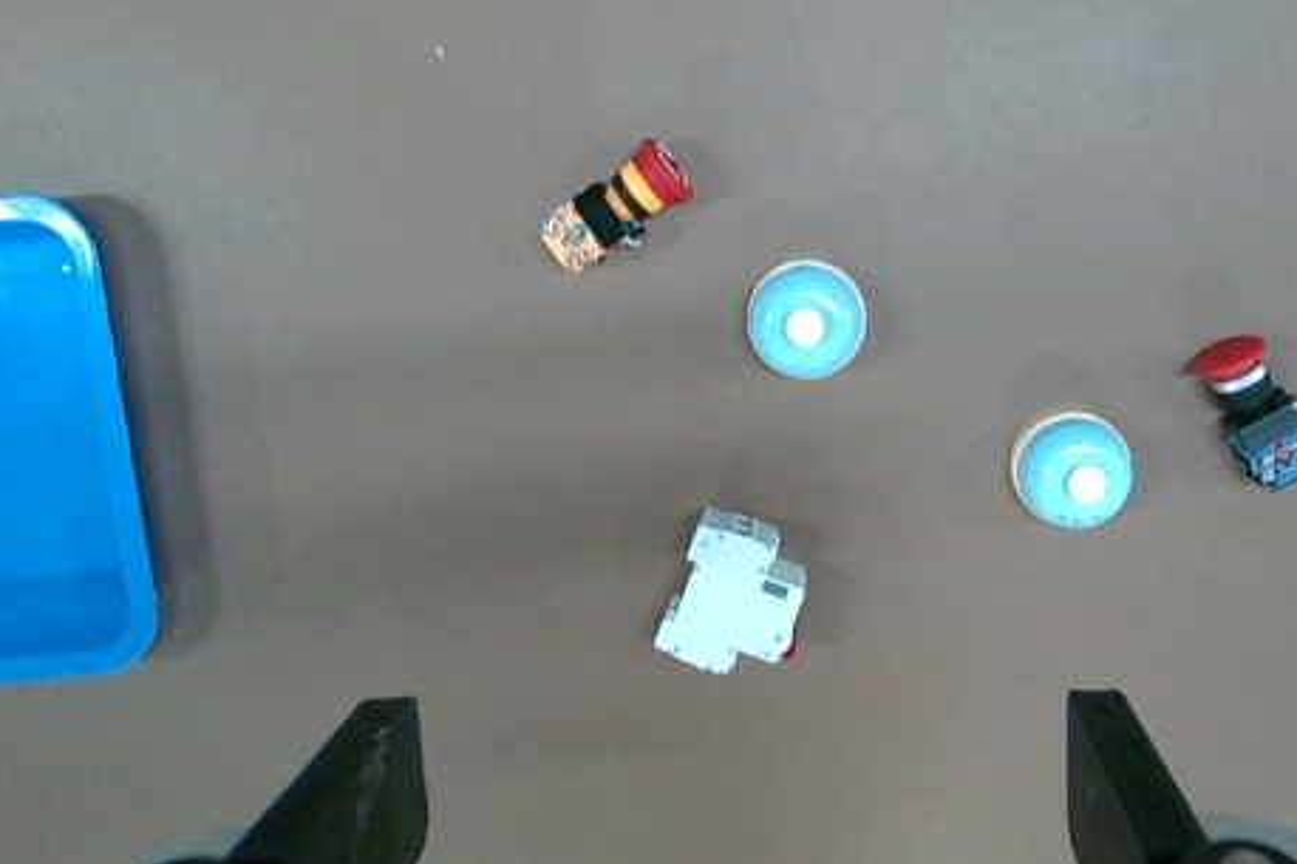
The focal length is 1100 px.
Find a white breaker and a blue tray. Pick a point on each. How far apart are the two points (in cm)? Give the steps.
White breaker: pixel (737, 607), depth ≈ 58.3 cm
Blue tray: pixel (26, 545), depth ≈ 61.6 cm
Difference across the image ≈ 40.7 cm
Depth difference = 61.6 - 58.3 = 3.3 cm
Distance = √(difference across the image² + depth difference²) = √(40.7² + 3.3²) = 40.8 cm
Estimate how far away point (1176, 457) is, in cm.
60.4
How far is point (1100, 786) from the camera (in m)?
0.132
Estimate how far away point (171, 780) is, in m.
0.638
